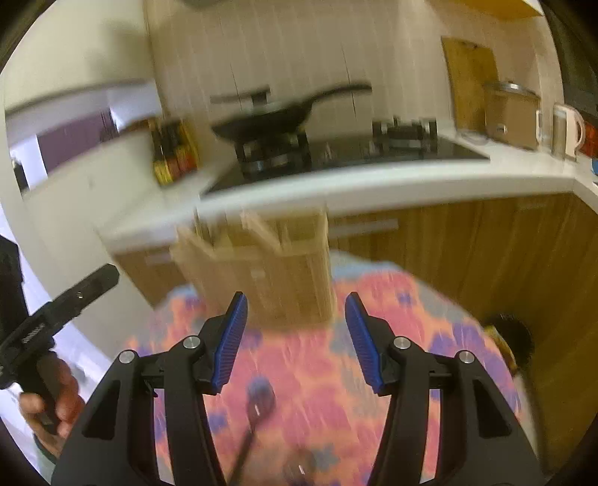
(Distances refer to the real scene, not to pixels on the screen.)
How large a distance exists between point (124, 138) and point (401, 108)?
1084 mm

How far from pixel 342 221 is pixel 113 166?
2.399 feet

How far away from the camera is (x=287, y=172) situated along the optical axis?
495 millimetres

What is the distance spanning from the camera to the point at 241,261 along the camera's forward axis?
230 mm

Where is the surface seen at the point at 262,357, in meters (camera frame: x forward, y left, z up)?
(0.274, 0.046, -0.150)

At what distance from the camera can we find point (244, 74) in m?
0.727

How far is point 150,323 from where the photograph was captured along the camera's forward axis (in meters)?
0.347

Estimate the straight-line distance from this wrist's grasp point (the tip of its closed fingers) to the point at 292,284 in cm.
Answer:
11.7

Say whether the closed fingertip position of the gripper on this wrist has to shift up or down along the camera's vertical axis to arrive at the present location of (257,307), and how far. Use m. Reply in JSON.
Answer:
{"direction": "down", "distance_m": 0.045}

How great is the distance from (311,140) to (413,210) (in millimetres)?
547

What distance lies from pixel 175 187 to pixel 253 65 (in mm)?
572

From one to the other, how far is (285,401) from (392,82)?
3.438 ft

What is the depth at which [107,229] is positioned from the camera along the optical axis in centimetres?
50.8

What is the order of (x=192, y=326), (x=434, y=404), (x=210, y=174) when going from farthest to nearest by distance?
(x=210, y=174) → (x=192, y=326) → (x=434, y=404)

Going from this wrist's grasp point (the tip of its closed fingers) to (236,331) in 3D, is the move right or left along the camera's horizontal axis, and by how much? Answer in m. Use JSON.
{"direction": "left", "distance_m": 0.028}

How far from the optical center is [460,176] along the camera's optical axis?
1.134ft

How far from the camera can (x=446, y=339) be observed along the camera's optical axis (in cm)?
23.1

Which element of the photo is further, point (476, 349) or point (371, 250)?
point (371, 250)

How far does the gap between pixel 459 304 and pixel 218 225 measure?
72.4 centimetres

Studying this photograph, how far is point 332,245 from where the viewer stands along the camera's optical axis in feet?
1.526

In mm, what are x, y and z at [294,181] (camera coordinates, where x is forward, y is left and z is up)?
(452, 7, 126)

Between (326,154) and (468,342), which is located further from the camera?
(326,154)

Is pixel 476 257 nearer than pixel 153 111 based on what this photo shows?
Yes

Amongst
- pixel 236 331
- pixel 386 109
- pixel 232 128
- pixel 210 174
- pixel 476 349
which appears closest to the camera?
pixel 236 331

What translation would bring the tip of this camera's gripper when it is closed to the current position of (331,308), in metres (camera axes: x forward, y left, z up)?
(0.151, -0.041, -0.046)

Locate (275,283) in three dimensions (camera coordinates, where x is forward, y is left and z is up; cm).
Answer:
(24.6, 2.4, -4.4)

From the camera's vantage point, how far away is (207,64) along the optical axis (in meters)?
0.688
